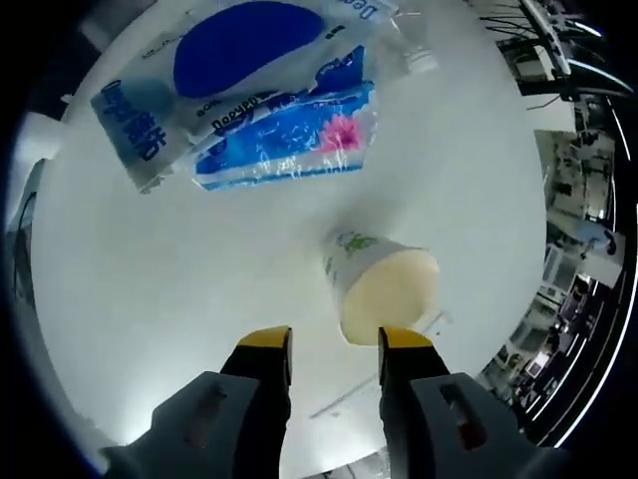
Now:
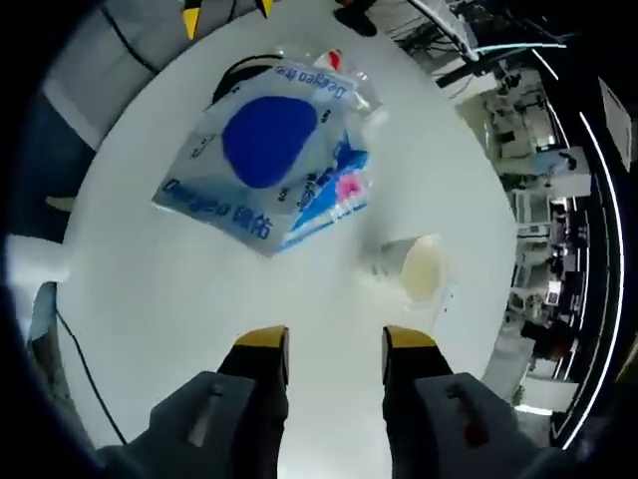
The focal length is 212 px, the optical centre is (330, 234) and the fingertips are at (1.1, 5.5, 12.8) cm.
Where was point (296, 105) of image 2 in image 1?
[298, 13]
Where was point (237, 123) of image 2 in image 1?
[211, 23]
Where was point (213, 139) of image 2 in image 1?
[176, 39]
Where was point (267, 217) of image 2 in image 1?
[164, 131]
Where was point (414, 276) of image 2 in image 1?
[383, 294]
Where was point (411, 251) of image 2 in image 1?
[387, 261]
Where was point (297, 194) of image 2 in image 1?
[225, 110]
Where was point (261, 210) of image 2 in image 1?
[163, 121]
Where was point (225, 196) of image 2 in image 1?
[146, 103]
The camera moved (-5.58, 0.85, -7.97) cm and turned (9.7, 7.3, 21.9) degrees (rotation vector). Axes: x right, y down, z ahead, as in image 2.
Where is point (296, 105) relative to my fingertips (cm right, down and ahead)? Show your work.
In image 1: (298, 13)
Lens distortion: too large to triangulate
Depth by eye ≈ 18.4 cm
Right of the camera ≈ -3.5 cm
Down from the camera ≈ -13.1 cm
Offset = (right, down, depth) - fingertips = (-3.5, -13.1, 18.4) - (1.1, 5.5, 12.8) = (-4.6, -18.6, 5.6) cm
If I closed now, would that point be between the fingertips? no
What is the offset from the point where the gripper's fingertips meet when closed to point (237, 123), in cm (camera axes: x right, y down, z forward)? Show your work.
In image 1: (211, 23)
Lens distortion: too large to triangulate
Depth by eye ≈ 15.5 cm
Right of the camera ≈ -8.2 cm
Down from the camera ≈ -9.8 cm
Offset = (right, down, depth) - fingertips = (-8.2, -9.8, 15.5) - (1.1, 5.5, 12.8) = (-9.3, -15.3, 2.7) cm
If I closed now, would that point be between the fingertips? no
